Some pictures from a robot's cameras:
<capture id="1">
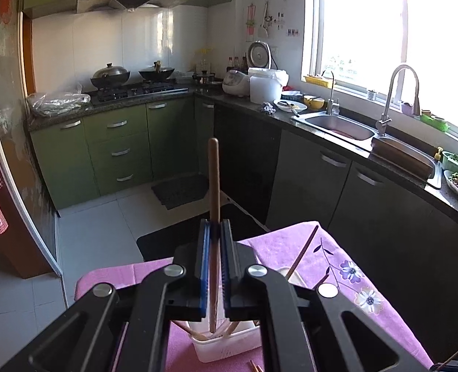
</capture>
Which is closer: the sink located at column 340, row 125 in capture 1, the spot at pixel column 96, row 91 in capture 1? The sink located at column 340, row 125 in capture 1.
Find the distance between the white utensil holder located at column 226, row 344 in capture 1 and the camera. 21.1 centimeters.
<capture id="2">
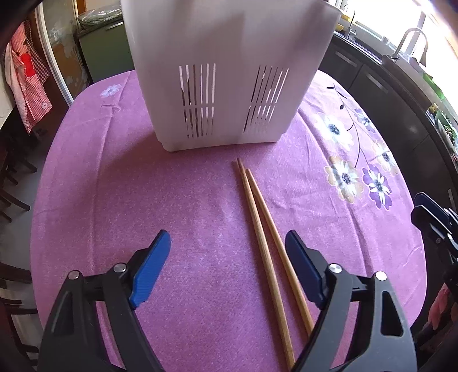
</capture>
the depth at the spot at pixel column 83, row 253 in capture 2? 11.9 centimeters.
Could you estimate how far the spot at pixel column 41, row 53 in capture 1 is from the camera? 110.6 centimeters.
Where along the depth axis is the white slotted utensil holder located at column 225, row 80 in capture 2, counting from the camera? 10.6 centimeters.
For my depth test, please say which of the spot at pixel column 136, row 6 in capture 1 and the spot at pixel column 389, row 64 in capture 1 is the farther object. The spot at pixel column 136, row 6 in capture 1.
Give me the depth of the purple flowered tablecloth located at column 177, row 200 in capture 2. 15.3 centimeters.
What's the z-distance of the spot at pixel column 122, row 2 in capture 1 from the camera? 114.4 centimeters.
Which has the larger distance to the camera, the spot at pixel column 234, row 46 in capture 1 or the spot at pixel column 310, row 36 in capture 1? The spot at pixel column 234, row 46 in capture 1.
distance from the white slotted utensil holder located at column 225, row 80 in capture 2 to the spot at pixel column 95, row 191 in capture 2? 16.3 centimeters.
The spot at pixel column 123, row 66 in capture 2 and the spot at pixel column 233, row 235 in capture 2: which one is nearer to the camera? The spot at pixel column 233, row 235 in capture 2.
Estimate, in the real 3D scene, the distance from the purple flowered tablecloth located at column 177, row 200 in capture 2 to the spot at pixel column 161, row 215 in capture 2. 2.0 centimeters.
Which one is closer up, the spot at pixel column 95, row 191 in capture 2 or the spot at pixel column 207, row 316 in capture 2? The spot at pixel column 207, row 316 in capture 2.
